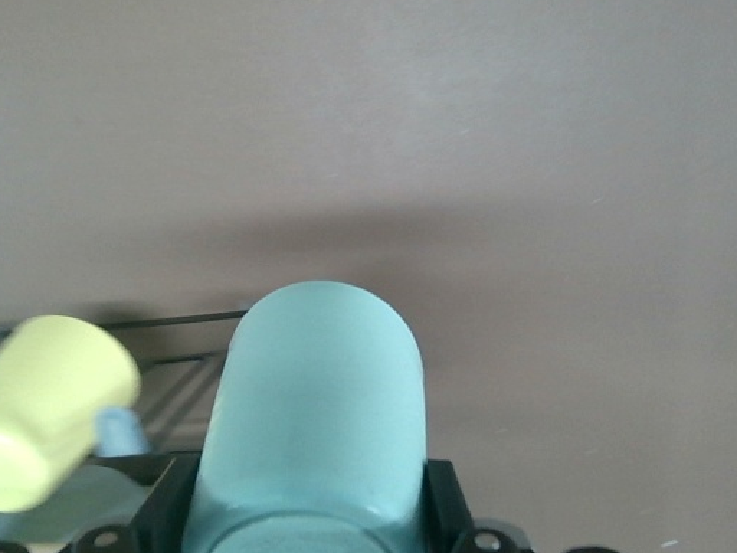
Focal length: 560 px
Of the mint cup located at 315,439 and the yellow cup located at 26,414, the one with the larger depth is the yellow cup.
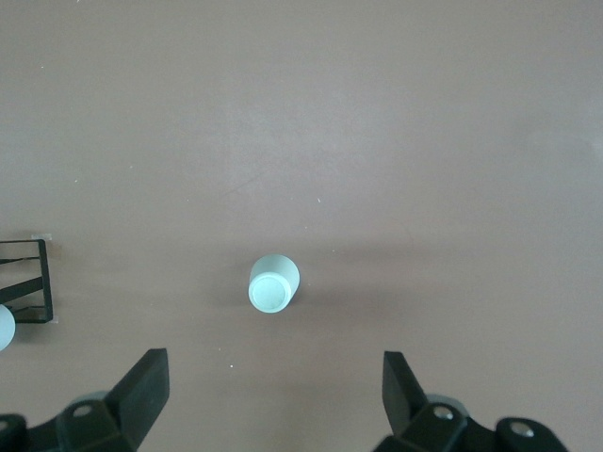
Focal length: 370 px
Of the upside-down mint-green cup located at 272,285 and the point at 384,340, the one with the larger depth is the point at 384,340.
